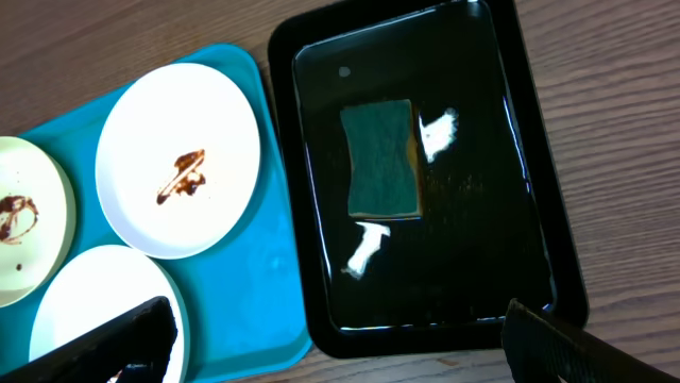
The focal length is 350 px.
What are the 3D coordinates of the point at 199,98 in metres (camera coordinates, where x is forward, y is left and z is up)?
(0.340, 0.136, 0.091)

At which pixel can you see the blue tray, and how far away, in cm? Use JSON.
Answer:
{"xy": [245, 278], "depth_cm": 31.5}

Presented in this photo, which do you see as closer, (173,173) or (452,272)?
(452,272)

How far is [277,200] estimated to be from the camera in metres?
0.313

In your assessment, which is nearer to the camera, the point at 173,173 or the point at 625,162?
the point at 625,162

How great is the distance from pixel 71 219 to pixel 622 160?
19.92 inches

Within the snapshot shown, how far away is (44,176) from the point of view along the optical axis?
382 millimetres

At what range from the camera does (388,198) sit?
275 mm

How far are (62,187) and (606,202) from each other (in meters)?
0.498

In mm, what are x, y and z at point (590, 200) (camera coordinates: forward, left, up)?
(248, -184, -8)

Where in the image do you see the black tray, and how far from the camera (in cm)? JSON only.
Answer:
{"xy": [478, 255], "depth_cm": 26.2}

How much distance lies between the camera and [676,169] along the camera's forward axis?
23.5 centimetres

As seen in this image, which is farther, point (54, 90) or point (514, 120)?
point (54, 90)

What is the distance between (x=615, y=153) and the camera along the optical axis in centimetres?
24.6

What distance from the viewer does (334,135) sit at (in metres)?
0.301

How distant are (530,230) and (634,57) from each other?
0.145 meters

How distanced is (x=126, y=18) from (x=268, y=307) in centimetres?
35.5

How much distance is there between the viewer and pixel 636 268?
0.237 m

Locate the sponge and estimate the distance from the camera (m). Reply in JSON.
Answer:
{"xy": [381, 160], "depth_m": 0.269}

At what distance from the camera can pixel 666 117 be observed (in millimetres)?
239
